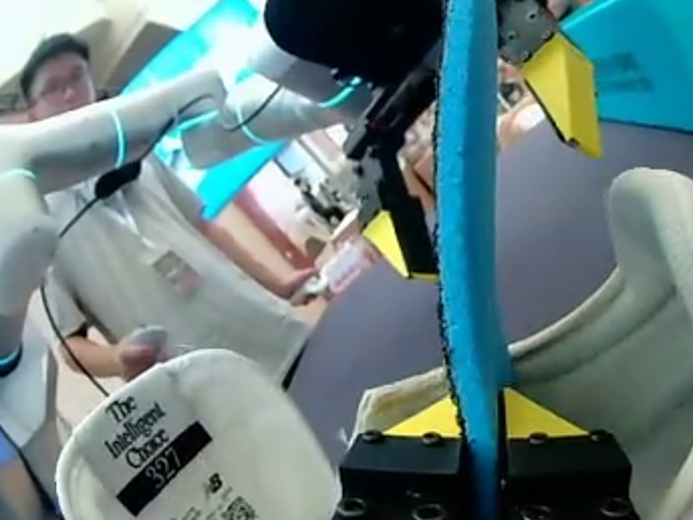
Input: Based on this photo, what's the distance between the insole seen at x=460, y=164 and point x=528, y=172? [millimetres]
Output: 542 mm
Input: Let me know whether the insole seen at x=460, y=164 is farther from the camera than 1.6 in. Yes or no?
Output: yes
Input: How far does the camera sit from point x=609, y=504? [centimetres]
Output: 5.7 cm
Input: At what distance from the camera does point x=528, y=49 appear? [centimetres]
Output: 12.6 cm
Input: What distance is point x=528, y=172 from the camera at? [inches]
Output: 22.0 in
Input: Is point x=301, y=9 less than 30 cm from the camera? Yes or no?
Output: yes
